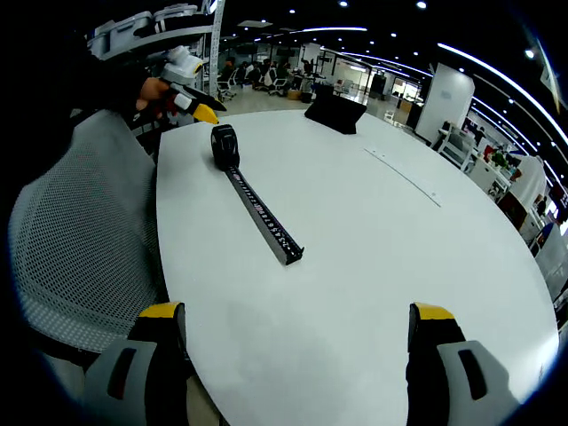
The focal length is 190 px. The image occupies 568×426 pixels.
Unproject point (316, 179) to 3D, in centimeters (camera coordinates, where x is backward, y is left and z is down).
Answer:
(-38.2, -5.2, -7.9)

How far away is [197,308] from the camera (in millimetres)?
180

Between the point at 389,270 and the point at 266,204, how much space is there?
22.2cm

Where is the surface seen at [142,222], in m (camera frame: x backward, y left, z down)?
(-0.256, 0.262, 0.007)

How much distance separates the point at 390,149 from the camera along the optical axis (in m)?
0.599

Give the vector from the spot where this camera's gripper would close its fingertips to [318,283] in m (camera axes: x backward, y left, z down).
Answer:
(-0.099, -0.030, 0.020)

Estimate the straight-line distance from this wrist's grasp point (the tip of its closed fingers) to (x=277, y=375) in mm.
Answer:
102

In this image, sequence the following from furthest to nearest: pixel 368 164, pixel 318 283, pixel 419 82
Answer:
pixel 419 82
pixel 368 164
pixel 318 283

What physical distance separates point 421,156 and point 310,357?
827 mm

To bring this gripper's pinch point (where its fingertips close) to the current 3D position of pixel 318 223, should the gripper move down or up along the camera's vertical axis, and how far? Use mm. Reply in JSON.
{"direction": "up", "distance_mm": 54}

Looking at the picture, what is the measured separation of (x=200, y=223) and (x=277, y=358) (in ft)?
0.718

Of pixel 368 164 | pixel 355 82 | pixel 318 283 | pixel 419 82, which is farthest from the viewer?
pixel 355 82

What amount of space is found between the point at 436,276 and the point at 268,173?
37.9cm

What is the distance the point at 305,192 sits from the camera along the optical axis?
0.348 metres

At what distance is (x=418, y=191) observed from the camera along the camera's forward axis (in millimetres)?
426

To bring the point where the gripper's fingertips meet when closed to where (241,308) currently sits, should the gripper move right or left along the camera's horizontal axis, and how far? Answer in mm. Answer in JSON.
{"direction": "left", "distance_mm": 60}

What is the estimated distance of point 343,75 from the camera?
434.5 centimetres

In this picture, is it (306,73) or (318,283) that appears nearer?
(318,283)

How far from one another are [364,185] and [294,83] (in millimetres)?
4724

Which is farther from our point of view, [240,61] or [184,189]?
[240,61]

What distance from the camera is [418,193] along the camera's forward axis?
0.418 m

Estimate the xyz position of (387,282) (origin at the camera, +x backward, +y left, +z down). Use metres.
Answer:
(-0.232, -0.136, 0.092)

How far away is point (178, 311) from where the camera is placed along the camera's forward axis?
0.292ft

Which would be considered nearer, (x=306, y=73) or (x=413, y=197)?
(x=413, y=197)

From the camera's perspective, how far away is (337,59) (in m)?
4.009

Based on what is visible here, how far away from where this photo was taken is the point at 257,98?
3717 mm

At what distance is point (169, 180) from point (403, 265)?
472 millimetres
